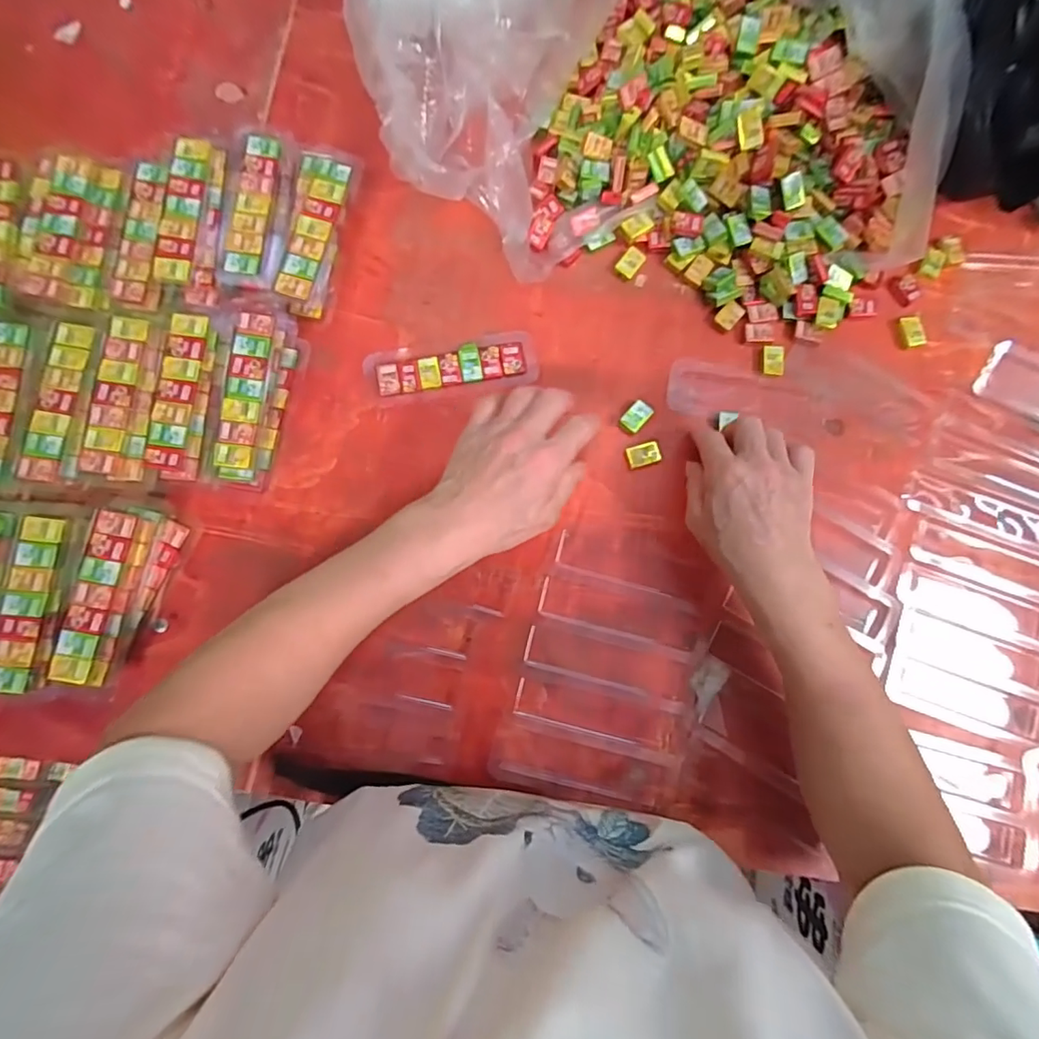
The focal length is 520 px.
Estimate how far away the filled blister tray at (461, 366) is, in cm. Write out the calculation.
Endpoints: (366, 376), (533, 355)
Real size ≈ 13.9 cm
Size in pixels = √((533 − 366)² + (376 − 355)²) = 168 px
Depth = focal length × real size / size in pixels = 520 × 13.9 / 168 = 43.0 cm
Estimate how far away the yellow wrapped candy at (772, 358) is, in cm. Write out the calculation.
Endpoints: (772, 344), (772, 377)
Real size ≈ 2.8 cm
Size in pixels = 377 − 344 = 33 px
Depth = focal length × real size / size in pixels = 520 × 2.8 / 33 = 44.1 cm
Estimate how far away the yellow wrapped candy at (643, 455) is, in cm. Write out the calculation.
Endpoints: (625, 460), (660, 449)
Real size ≈ 3.0 cm
Size in pixels = √((660 − 625)² + (460 − 449)²) = 37 px
Depth = focal length × real size / size in pixels = 520 × 3.0 / 37 = 42.2 cm
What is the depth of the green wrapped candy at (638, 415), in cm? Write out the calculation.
Endpoints: (648, 403), (624, 431)
Real size ≈ 3.1 cm
Size in pixels = √((648 − 624)² + (431 − 403)²) = 37 px
Depth = focal length × real size / size in pixels = 520 × 3.1 / 37 = 43.6 cm
